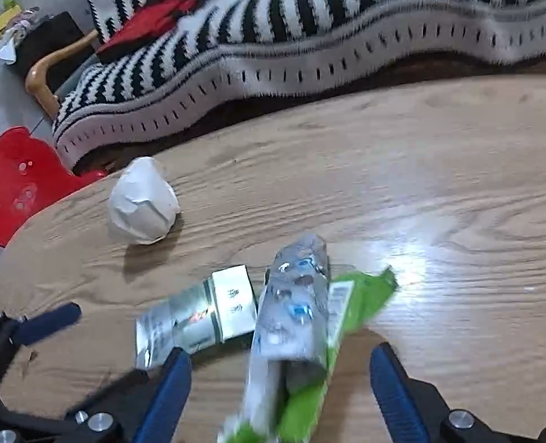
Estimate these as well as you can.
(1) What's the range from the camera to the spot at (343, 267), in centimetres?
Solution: 23.7cm
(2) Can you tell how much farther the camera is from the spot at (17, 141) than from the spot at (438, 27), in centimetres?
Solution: 22.3cm
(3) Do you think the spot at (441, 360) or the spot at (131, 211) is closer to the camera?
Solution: The spot at (441, 360)
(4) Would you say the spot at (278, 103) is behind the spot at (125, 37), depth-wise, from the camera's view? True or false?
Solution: False
